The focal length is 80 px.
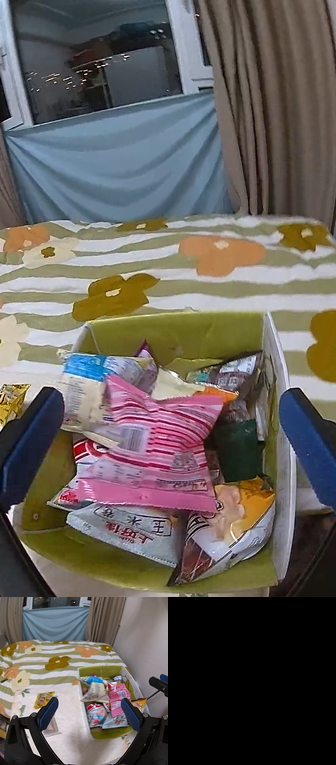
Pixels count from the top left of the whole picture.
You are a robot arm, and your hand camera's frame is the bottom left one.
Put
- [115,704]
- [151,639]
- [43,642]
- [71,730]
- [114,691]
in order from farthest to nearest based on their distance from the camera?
[43,642] > [151,639] > [71,730] > [114,691] > [115,704]

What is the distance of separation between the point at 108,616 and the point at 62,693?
4.447 ft

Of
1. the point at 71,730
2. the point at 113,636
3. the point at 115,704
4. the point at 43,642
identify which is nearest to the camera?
the point at 115,704

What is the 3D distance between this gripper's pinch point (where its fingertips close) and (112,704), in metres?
0.142

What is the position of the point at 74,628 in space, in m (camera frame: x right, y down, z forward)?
(-0.198, -0.929, 1.199)

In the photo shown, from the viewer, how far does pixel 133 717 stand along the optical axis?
69mm

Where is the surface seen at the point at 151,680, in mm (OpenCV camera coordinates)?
(132, 2, 114)

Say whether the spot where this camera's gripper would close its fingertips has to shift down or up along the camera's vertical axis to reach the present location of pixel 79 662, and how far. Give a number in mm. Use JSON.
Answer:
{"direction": "up", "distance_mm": 215}

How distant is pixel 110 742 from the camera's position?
0.257m

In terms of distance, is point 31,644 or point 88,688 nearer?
point 88,688

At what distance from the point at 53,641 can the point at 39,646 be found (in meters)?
0.472

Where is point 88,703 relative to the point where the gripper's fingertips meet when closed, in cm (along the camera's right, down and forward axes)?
(0.6, 5.6, 16.1)

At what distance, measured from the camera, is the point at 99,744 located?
25.1cm

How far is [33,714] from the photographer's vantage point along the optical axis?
0.070 meters

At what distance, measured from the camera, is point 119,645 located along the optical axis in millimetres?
1121

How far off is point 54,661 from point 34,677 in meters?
0.263

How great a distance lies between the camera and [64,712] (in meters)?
0.334

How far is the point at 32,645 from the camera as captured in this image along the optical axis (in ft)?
2.933

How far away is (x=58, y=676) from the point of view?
0.666 m

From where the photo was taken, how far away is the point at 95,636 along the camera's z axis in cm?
120.3

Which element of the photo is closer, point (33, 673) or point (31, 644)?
point (33, 673)

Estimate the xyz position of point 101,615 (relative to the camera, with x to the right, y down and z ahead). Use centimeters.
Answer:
(25.4, -103.7, 93.5)

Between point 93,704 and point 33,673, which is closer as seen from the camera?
point 93,704

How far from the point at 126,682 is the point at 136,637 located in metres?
0.816

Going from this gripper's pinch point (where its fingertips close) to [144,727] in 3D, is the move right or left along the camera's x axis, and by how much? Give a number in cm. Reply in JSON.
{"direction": "right", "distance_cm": 4.2}

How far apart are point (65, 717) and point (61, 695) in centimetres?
11.2

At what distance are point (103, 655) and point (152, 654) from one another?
60.5 cm
